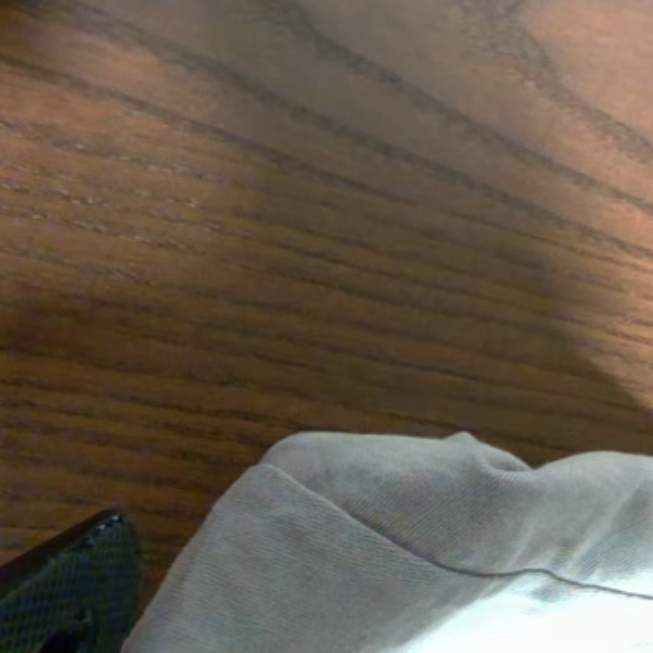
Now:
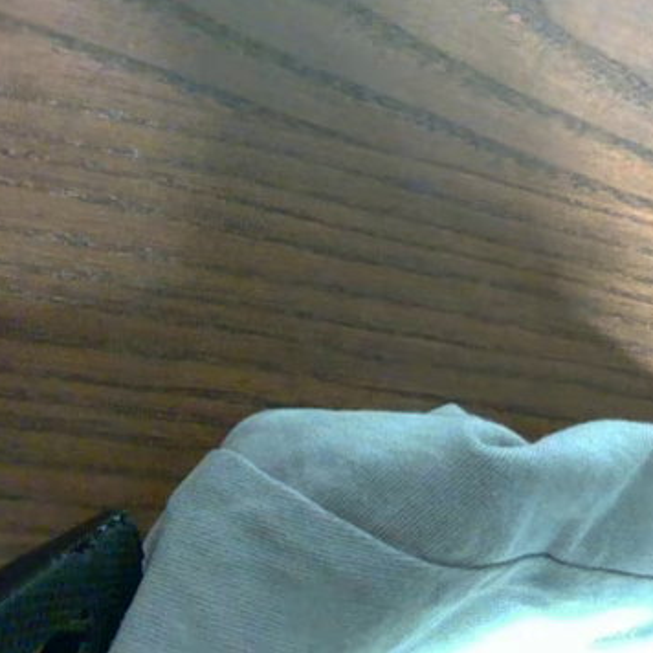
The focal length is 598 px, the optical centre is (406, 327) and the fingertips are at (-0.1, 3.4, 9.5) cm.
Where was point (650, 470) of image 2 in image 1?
[641, 498]
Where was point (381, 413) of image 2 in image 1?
[402, 437]
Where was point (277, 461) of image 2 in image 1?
[312, 474]
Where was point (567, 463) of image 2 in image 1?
[565, 487]
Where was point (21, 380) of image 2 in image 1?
[89, 400]
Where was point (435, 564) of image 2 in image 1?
[447, 569]
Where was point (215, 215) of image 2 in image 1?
[259, 258]
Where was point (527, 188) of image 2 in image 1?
[537, 237]
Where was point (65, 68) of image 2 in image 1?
[136, 129]
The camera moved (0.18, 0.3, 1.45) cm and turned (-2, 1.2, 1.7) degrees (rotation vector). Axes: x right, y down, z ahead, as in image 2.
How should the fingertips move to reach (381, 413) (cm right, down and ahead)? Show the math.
In image 1: (402, 437)
Lens distortion: small
With the camera's turn undone = (402, 437) rotated by (2, -1.2, -1.7) degrees = (392, 416)
Disparity in x = 392 - 381 = 11 px
Pixels from centre = 392 - 406 = -14 px
Depth = (focal length * move right - pixels from centre * move ahead) / disparity = (598 * 0.18 - (-14) * 1.45) / 11 = (107.64 - (-20.3)) / 11 = 127.94 / 11 = 11.6 cm
Right of the camera = (x - centre x) * depth / focal length = (381 - 406) * 11.6 / 598 = -0.5 cm
Down from the camera = (y - centre y) * depth / focal length = (413 - 327) * 11.6 / 598 = 1.7 cm
From the fingertips = (right, down, depth) - fingertips = (-0.5, 1.7, 11.6) - (-0.1, 3.4, 9.5) = (-0.4, -1.7, 2.1) cm
Between the fingers? no
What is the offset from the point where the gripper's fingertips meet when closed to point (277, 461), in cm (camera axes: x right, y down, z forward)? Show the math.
In image 1: (312, 474)
Lens distortion: small
With the camera's turn undone = (312, 474) rotated by (2, -1.2, -1.7) degrees = (304, 455)
Disparity in x = 304 - 277 = 27 px
Pixels from centre = 304 - 406 = -102 px
Depth = (focal length * move right - pixels from centre * move ahead) / disparity = (598 * 0.18 - (-102) * 1.45) / 27 = (107.64 - (-147.9)) / 27 = 255.54 / 27 = 9.5 cm
Right of the camera = (x - centre x) * depth / focal length = (277 - 406) * 9.5 / 598 = -2.0 cm
Down from the camera = (y - centre y) * depth / focal length = (461 - 327) * 9.5 / 598 = 2.1 cm
From the fingertips = (right, down, depth) - fingertips = (-2.0, 2.1, 9.5) - (-0.1, 3.4, 9.5) = (-1.9, -1.3, 0.0) cm
Between the fingers? maybe
